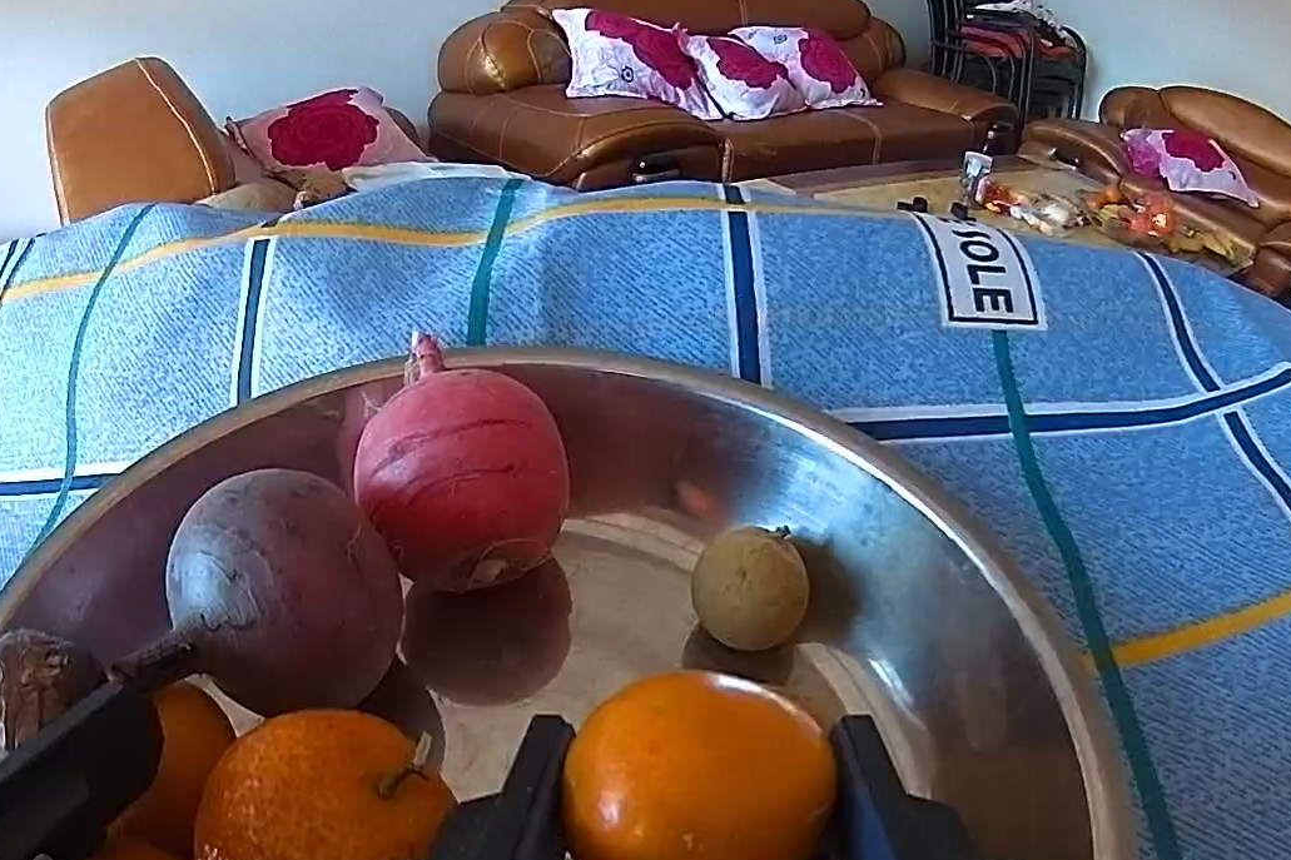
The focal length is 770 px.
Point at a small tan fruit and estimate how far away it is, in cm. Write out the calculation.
Position in the image: (749, 587)
Endpoints: (750, 526), (750, 652)
Size in pixels = 652 - 526 = 126 px
Actual size ≈ 2.8 cm
Depth = focal length · actual size / size in pixels = 770 · 2.8 / 126 = 17.1 cm
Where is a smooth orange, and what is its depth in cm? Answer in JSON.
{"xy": [696, 811], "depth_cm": 9.2}
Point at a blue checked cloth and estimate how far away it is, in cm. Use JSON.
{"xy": [1251, 477], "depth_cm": 18.7}
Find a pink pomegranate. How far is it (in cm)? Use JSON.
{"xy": [460, 477], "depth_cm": 15.6}
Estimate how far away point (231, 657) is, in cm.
12.0
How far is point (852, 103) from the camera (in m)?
2.426
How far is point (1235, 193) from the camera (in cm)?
223.7
